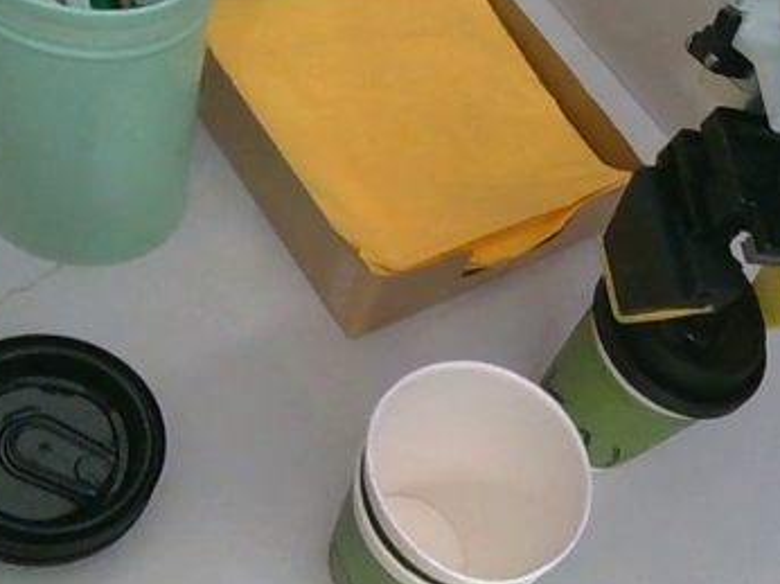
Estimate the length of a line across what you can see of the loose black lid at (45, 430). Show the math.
Physical size ≈ 9.3 cm
Edge pixels: (10, 339), (93, 554)
Size in pixels = sqrt((93 - 10)^2 + (554 - 339)^2) = 230 px
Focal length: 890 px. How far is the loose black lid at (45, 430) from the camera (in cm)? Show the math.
Depth = focal length * physical size / size in pixels = 890 * 9.3 / 230 = 36.0 cm
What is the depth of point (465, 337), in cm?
50.5
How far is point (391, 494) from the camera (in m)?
0.404
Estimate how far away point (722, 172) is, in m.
0.320
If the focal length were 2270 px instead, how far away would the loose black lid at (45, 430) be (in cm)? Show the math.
Depth = focal length * physical size / size in pixels = 2270 * 9.3 / 230 = 91.8 cm
